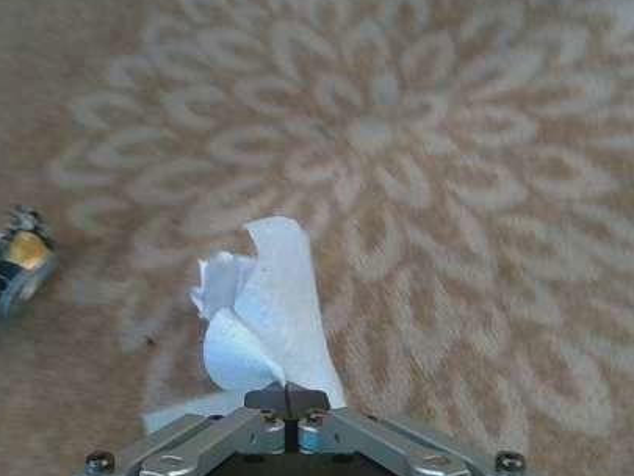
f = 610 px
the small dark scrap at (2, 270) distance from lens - 334 millimetres.
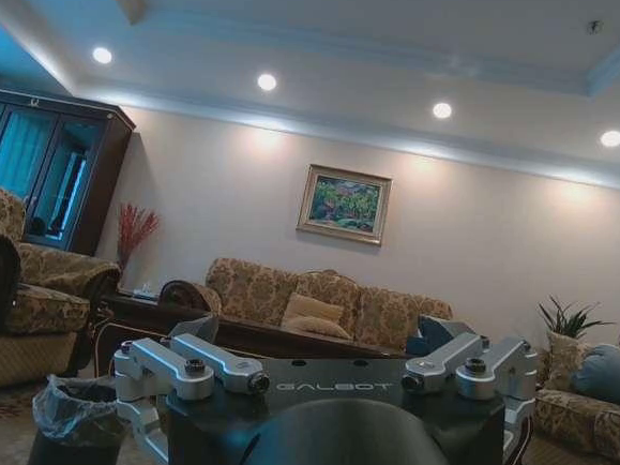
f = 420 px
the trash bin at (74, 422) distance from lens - 1009 millimetres.
